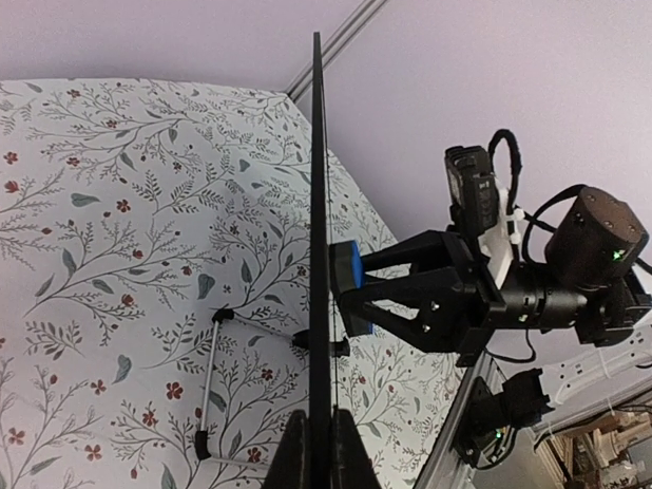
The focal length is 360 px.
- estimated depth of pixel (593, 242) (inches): 8
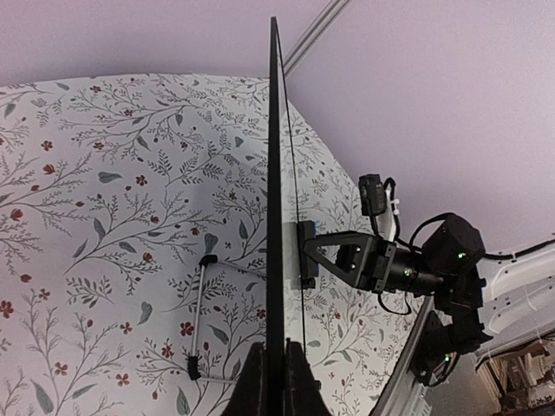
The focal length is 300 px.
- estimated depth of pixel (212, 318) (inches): 13
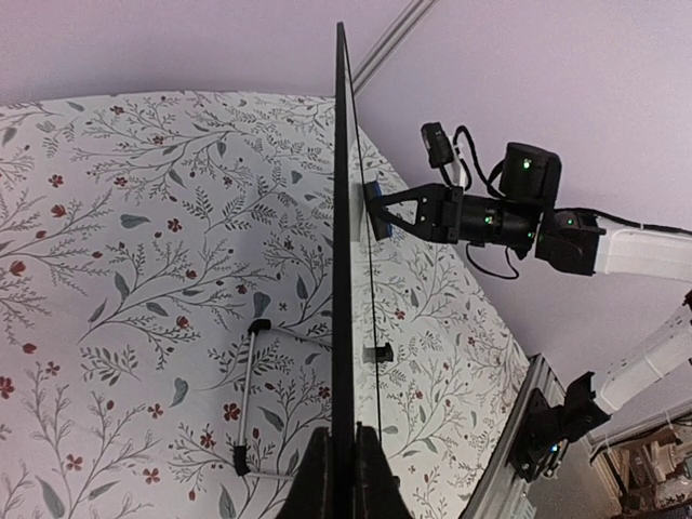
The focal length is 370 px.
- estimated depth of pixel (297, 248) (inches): 18
